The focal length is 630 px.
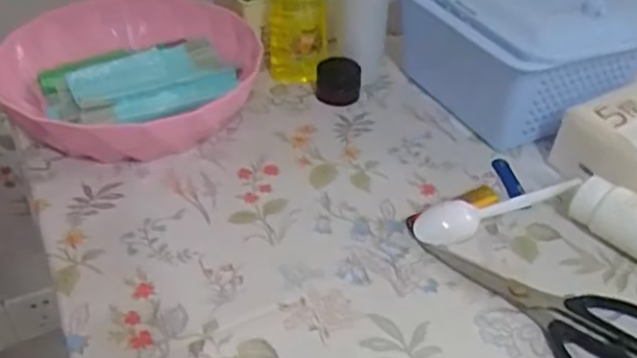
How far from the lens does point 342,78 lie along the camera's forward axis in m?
0.623

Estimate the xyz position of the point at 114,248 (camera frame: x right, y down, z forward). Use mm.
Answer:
(-151, 51, 470)

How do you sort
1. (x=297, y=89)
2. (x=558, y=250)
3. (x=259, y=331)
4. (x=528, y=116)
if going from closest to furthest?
(x=259, y=331)
(x=558, y=250)
(x=528, y=116)
(x=297, y=89)

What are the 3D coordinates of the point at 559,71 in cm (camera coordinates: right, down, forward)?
(19.7, -8.8, 50.8)

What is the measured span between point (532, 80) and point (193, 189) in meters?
0.290

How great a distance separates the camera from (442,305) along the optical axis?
0.437m

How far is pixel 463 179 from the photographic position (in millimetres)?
529

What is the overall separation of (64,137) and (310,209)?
20.8 centimetres

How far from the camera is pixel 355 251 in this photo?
1.556 feet

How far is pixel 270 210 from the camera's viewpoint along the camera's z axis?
0.506m

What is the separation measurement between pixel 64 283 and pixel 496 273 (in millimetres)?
307

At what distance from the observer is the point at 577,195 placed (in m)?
0.486

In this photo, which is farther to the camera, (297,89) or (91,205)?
(297,89)

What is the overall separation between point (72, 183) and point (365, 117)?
272mm

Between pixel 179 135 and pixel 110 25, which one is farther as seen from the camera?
pixel 110 25

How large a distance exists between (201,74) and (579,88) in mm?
341

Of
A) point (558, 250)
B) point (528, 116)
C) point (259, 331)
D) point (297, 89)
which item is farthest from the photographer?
point (297, 89)

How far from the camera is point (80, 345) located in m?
0.406

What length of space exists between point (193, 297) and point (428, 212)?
0.187 meters

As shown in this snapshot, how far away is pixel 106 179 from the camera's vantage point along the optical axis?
1.738 ft

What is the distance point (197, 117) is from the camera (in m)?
0.505

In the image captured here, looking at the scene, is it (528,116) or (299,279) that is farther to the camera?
(528,116)

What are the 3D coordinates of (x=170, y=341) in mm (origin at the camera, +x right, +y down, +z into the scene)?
(-95, 104, 409)
